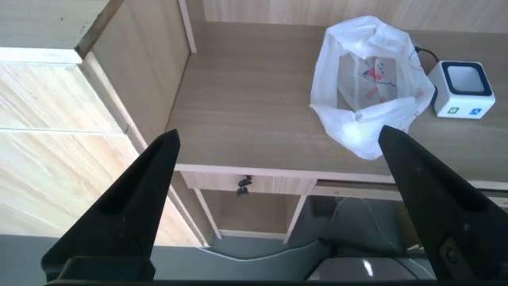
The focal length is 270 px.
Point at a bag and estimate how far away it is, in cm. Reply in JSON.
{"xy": [373, 87], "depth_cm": 61.8}
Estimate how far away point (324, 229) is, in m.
1.147
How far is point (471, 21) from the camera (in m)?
0.716
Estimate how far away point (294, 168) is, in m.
0.499
